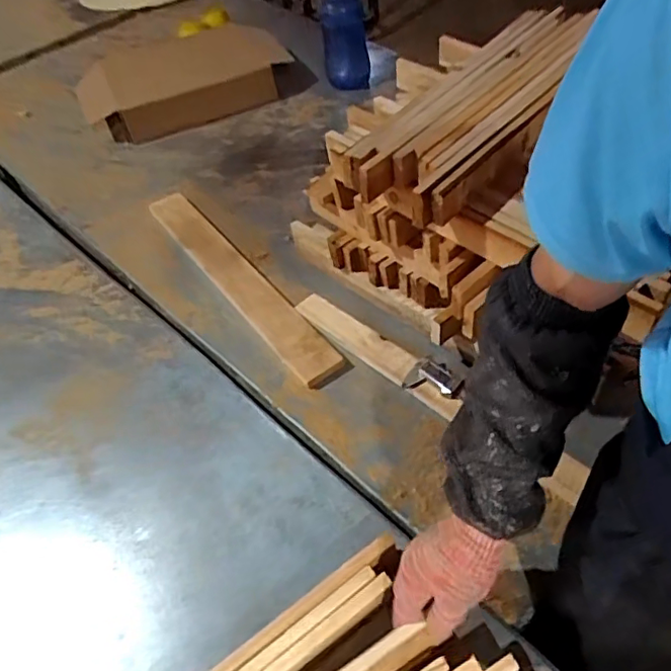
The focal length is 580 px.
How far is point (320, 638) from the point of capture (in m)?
0.58

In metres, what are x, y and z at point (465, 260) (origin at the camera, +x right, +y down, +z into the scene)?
(0.165, -0.094, 0.722)

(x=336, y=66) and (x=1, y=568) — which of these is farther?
(x=336, y=66)

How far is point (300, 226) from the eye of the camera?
1018 millimetres

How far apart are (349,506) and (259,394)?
22.7 cm

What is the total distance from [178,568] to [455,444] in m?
0.38

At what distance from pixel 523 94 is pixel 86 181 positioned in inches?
35.88

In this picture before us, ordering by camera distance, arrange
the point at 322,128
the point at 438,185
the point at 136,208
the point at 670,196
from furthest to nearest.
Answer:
the point at 322,128 → the point at 136,208 → the point at 438,185 → the point at 670,196

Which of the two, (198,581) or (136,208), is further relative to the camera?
(136,208)

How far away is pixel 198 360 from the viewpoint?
0.89 metres

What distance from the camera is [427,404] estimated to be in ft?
2.60

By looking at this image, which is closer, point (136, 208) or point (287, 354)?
point (287, 354)

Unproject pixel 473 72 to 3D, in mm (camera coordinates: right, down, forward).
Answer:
(202, -382, 842)

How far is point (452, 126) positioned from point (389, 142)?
0.09 metres

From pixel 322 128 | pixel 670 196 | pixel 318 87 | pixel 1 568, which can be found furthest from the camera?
pixel 318 87

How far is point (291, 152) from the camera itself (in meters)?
1.26

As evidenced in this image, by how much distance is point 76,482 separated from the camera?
0.80m

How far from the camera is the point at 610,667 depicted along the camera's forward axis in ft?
1.76

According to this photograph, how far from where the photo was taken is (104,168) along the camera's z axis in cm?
131.6

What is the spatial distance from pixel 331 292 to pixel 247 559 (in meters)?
0.46

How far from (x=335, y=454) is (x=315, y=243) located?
397mm

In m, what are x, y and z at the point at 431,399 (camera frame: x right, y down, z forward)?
(0.135, 0.088, 0.796)

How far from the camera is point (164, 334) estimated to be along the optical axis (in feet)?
3.06
